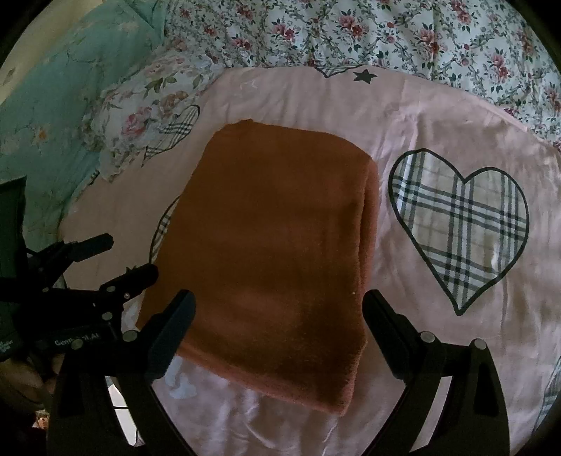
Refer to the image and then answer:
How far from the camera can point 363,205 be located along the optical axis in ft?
0.637

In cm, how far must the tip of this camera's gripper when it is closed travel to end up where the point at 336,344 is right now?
6.0

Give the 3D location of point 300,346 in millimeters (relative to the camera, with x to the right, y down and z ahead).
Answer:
(16, 87, 144)

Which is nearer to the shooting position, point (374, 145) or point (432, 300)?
point (432, 300)

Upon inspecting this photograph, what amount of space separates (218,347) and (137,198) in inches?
13.63

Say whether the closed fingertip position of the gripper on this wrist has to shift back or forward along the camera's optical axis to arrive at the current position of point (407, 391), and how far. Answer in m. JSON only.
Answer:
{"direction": "back", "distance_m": 0.083}

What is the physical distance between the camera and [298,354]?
5.58 inches

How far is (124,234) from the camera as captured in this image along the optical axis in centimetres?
32.1

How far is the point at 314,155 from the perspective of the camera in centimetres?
23.0

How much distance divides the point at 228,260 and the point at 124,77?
26.44 inches

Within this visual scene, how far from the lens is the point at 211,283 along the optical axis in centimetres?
19.0

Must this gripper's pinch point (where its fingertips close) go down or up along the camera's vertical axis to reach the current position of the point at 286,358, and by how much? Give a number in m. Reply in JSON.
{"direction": "down", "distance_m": 0.060}

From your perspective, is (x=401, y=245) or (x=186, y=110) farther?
(x=186, y=110)

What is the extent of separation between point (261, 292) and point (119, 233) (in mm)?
327

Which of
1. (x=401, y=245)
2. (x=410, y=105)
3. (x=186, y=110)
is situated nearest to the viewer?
(x=401, y=245)

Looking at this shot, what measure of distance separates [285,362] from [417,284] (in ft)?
0.453

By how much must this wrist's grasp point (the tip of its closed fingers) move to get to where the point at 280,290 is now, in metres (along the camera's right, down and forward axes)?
(0.001, 0.012, 0.042)

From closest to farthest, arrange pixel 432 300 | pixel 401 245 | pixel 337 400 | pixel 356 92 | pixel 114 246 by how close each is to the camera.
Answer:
pixel 337 400
pixel 432 300
pixel 401 245
pixel 356 92
pixel 114 246

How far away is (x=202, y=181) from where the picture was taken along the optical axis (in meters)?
0.257

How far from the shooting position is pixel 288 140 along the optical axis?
0.252 meters

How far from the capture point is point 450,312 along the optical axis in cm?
14.0

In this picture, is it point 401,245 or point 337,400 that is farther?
point 401,245

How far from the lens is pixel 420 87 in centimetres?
24.4

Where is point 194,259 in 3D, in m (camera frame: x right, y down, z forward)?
(-0.086, 0.030, 0.206)

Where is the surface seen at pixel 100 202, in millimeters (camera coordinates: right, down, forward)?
(-447, -69, 401)

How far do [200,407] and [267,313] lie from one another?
0.143 m

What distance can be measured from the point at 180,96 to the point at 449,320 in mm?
684
